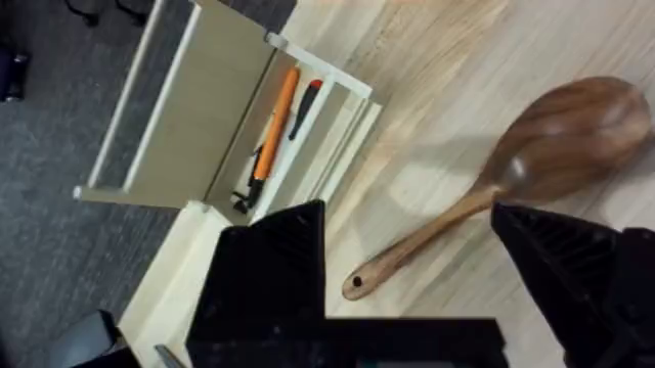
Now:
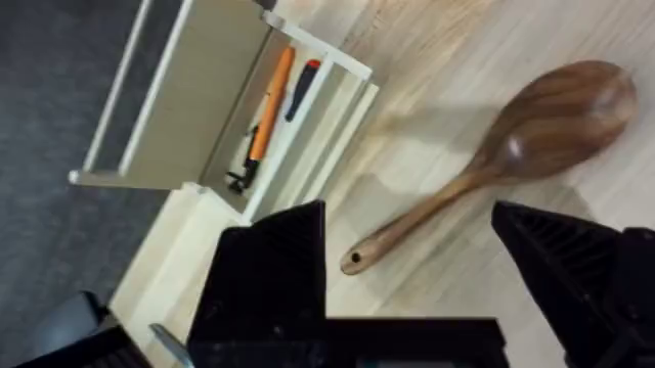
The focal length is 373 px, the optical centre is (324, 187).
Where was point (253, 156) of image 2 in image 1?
[257, 176]
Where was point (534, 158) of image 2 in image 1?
[541, 179]
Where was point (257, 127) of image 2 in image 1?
[262, 147]
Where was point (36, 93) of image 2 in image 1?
[74, 119]
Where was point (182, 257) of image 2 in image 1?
[188, 276]
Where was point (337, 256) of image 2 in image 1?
[338, 281]
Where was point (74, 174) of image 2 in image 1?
[78, 190]
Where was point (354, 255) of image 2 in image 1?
[356, 279]
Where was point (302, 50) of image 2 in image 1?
[306, 71]
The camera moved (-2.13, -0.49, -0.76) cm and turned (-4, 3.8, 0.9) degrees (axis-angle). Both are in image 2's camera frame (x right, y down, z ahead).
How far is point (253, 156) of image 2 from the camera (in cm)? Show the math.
Match in image 1: (257, 176)
Lens distortion: small
Without the rotation = (257, 176) rotated by (4, -3.8, -0.9) degrees = (230, 151)
Parallax in x = 230 - 253 = -23 px
Pixels from centre = 230 - 324 = -94 px
Depth = (focal length * move right - pixels from centre * move ahead) / parallax = (373 * (-2.13) - (-94) * (-0.76)) / (-23) = (-794.49 - 71.44) / (-23) = -865.93 / (-23) = 37.6 cm
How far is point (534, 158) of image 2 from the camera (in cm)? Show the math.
Match in image 1: (541, 179)
Lens distortion: small
Without the rotation = (541, 179) rotated by (4, -3.8, -0.9) degrees = (510, 150)
Parallax in x = 510 - 534 = -24 px
Pixels from centre = 510 - 324 = 186 px
Depth = (focal length * move right - pixels from centre * move ahead) / parallax = (373 * (-2.13) - 186 * (-0.76)) / (-24) = (-794.49 - (-141.36)) / (-24) = -653.13 / (-24) = 27.2 cm
